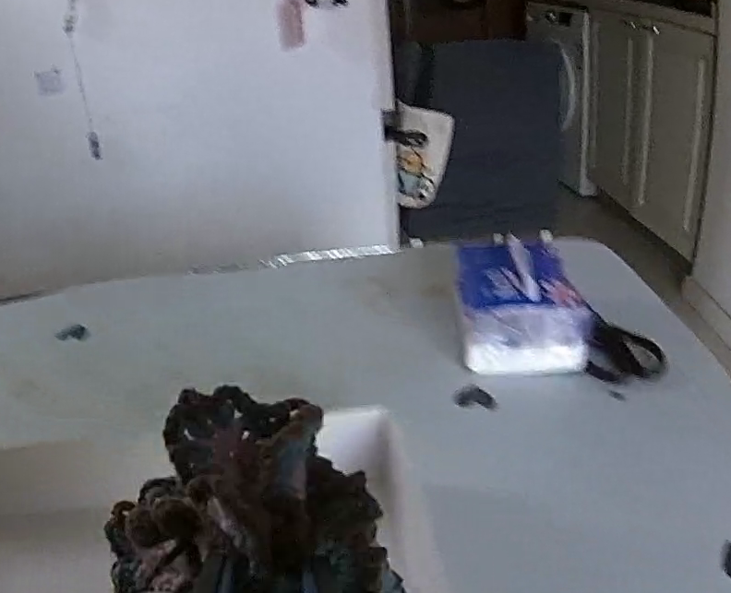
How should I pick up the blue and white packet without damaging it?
Grip it gently around its sides, because the soft wrapping could crumple or tear if squeezed hard.
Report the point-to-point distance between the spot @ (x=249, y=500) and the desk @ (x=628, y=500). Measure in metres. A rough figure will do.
0.32 metres.
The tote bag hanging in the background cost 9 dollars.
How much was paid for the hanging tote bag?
The tote bag cost 9 dollars.
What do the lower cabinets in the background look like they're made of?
Painted wood or similar board
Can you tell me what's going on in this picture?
A pale table holds a blue and white plastic-wrapped packet, a white open container and a dark ruffled bundle in the foreground, with cabinets and a white front-loading appliance behind.
